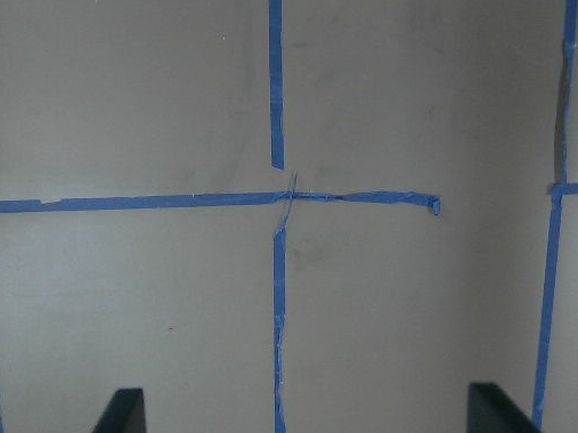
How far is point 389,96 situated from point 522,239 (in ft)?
0.562

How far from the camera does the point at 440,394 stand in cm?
48.5

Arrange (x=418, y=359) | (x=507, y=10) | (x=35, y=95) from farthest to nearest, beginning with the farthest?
(x=418, y=359) > (x=507, y=10) > (x=35, y=95)

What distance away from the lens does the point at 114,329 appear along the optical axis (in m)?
0.437

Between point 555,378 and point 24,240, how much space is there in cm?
47.9

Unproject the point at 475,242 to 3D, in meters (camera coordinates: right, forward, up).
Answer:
(0.159, 0.459, -0.022)

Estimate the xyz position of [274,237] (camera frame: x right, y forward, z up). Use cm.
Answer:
(-1.2, 43.7, -1.7)

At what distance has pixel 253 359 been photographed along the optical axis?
45.7 centimetres

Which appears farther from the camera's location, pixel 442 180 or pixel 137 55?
pixel 442 180

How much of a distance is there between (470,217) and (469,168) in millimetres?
42

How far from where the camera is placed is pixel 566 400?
50.1 centimetres

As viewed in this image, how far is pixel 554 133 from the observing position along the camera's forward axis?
44.7cm

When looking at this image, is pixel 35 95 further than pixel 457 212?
No

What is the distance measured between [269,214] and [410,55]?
169mm

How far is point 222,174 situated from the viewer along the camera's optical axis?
1.384 ft

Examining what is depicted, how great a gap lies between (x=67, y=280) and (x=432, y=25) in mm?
356

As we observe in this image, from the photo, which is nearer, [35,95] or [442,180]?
[35,95]

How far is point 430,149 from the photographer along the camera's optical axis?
43.7 centimetres

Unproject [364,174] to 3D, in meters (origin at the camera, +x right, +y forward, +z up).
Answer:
(0.061, 0.435, 0.034)

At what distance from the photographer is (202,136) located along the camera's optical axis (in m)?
0.413

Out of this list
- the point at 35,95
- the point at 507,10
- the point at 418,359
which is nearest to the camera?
the point at 35,95

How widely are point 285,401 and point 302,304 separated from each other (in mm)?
91

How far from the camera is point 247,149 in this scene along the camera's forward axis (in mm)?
420
